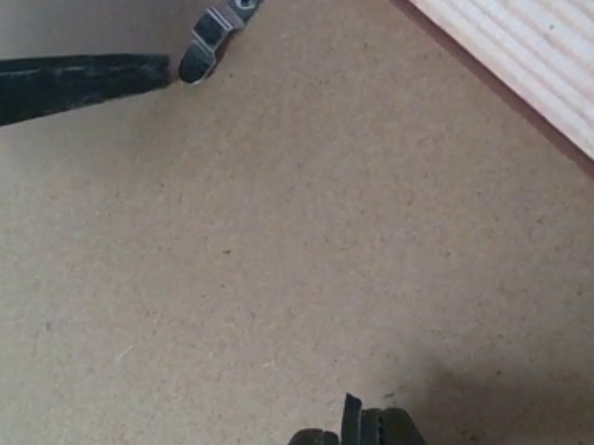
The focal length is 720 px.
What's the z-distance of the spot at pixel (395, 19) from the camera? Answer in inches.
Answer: Estimated at 4.2 in.
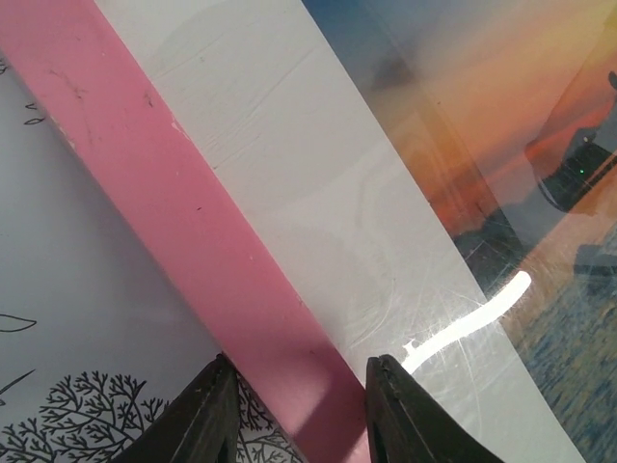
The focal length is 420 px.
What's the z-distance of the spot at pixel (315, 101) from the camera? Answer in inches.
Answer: Estimated at 4.7 in.
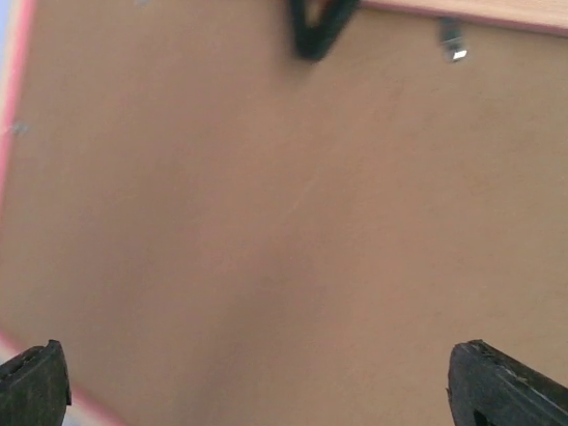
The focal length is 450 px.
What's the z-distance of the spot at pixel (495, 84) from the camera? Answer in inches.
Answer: Estimated at 8.1 in.
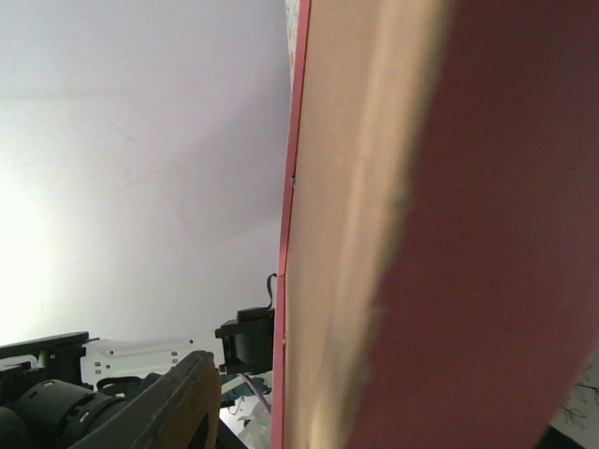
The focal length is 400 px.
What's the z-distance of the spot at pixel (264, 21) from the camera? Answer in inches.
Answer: Estimated at 27.0 in.
